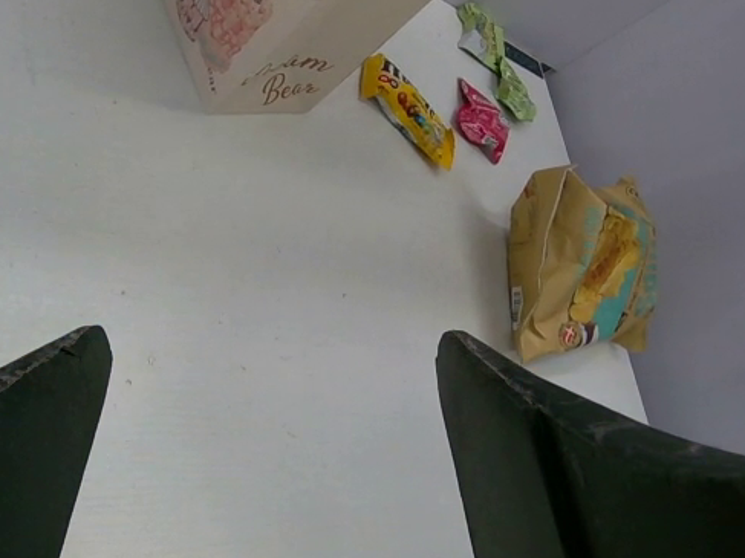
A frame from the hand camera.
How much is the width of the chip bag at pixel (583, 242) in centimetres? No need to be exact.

16

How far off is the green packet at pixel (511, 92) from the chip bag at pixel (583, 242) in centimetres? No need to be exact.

30

